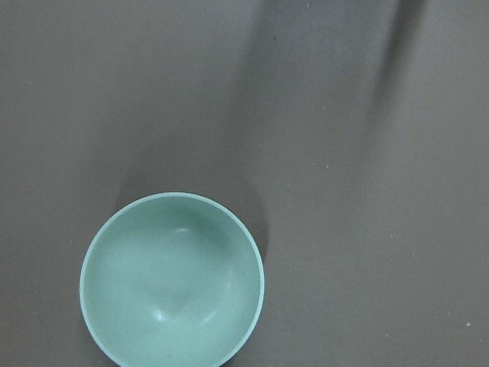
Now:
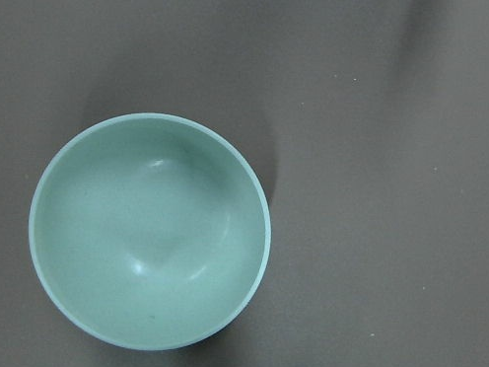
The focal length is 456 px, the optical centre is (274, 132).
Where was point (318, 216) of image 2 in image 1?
[301, 275]
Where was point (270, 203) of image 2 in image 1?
[264, 263]
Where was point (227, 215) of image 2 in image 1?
[229, 273]
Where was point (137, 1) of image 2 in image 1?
[165, 109]
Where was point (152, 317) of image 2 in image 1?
[169, 356]
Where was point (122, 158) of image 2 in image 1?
[150, 227]
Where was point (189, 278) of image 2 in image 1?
[198, 326]
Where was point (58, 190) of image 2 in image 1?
[103, 252]
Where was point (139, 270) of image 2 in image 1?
[159, 318]
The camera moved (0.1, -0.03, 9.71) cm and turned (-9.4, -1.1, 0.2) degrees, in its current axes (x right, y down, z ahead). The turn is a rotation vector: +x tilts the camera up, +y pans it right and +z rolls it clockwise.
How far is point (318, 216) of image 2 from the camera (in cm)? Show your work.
In image 1: (301, 275)
Lens distortion: small
Without the rotation = (301, 275) rotated by (9.4, 1.1, -0.2) degrees = (309, 196)
Parallax in y = 196 − 216 = -20 px
Pixels from centre = 196 − 132 = 64 px
Depth = (focal length × move down − pixels from centre × move ahead) ÷ parallax = (456 × (-0.03) − 64 × 9.71) ÷ (-20) = (-13.68 − 621.44) ÷ (-20) = -635.12 ÷ (-20) = 31.8 cm
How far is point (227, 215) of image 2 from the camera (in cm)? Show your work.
In image 1: (229, 273)
Lens distortion: small
Without the rotation = (229, 273) rotated by (9.4, 1.1, -0.2) degrees = (240, 194)
Parallax in y = 194 − 215 = -21 px
Pixels from centre = 194 − 132 = 62 px
Depth = (focal length × move down − pixels from centre × move ahead) ÷ parallax = (456 × (-0.03) − 62 × 9.71) ÷ (-21) = (-13.68 − 602.02) ÷ (-21) = -615.7 ÷ (-21) = 29.3 cm
